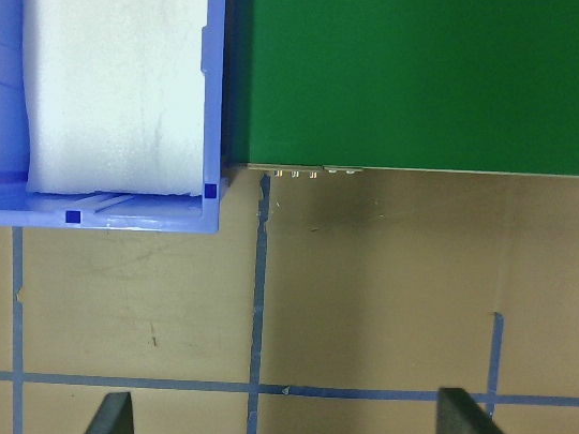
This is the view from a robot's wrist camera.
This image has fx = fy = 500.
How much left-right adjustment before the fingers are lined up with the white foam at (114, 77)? 12.7 cm to the left
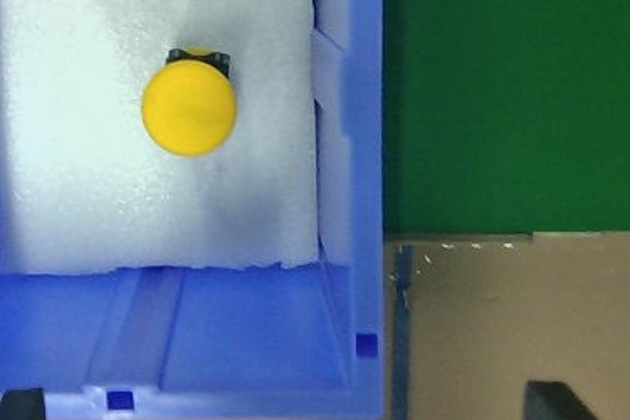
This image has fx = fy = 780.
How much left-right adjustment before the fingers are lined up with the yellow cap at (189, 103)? 2.5 cm to the left
